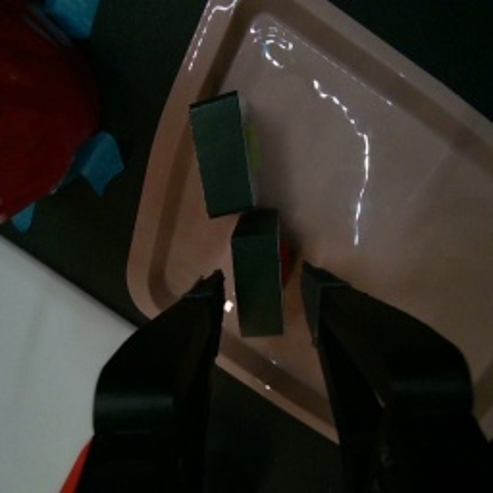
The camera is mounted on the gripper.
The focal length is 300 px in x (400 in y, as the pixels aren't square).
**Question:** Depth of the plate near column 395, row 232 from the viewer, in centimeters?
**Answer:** 15.5 cm

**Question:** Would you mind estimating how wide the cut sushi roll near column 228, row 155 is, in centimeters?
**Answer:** 2.1 cm

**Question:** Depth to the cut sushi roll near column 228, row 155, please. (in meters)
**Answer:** 0.126 m

